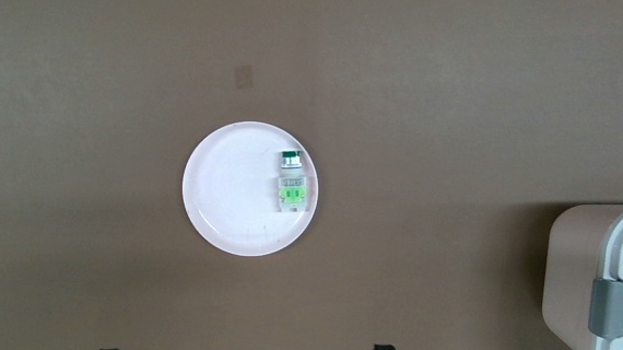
**Question:** would the white plate at (x=233, y=168) be more than 30 cm across
**Answer:** nope

